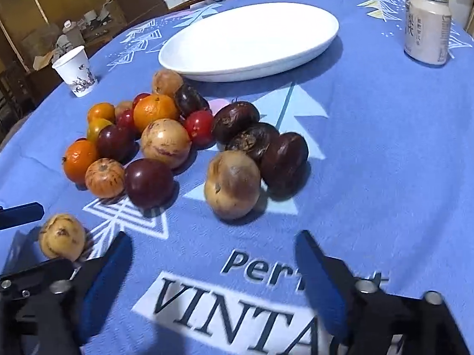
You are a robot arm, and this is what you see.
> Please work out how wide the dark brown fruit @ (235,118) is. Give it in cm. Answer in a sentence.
A grasp on the dark brown fruit @ (235,118) requires a jaw opening of about 2.4 cm.
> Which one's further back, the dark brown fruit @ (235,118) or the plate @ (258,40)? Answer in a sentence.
When the dark brown fruit @ (235,118) and the plate @ (258,40) are compared by camera distance, the farther is the plate.
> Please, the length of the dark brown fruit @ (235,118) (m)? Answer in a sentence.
End to end, the dark brown fruit @ (235,118) spans about 0.041 m.
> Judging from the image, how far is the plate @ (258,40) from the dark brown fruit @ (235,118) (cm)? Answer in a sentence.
Going straight from the plate @ (258,40) to the dark brown fruit @ (235,118) covers 22.0 cm.
